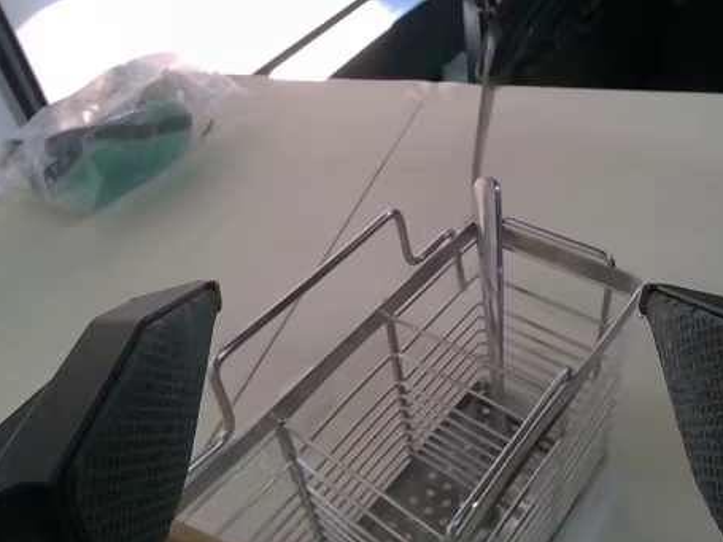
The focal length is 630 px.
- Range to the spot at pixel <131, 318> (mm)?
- Roughly 77 millimetres
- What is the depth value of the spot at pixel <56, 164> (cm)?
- Roughly 57.1 centimetres
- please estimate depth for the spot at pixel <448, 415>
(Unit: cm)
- Roughly 35.3 centimetres
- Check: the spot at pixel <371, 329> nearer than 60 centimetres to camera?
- Yes
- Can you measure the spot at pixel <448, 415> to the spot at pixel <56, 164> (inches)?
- Roughly 17.0 inches
